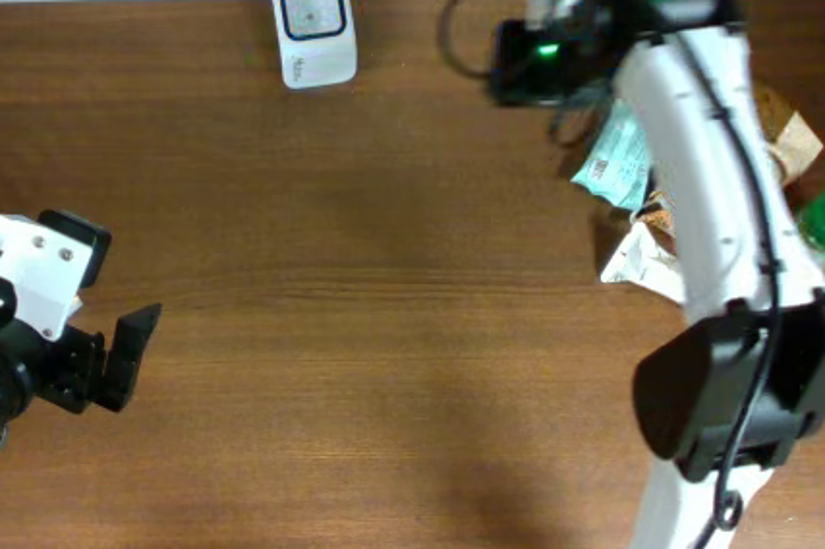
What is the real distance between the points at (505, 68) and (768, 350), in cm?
30.3
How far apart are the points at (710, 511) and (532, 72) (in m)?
0.356
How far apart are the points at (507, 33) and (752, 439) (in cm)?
36.5
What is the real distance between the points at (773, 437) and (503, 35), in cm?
36.7
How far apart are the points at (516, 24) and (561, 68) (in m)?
0.066
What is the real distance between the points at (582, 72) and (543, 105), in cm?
7.7
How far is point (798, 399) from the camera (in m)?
0.511
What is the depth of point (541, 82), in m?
0.711
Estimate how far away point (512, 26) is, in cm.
71.7
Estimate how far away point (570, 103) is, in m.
0.733
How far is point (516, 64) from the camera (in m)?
0.718
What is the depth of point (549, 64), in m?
0.686
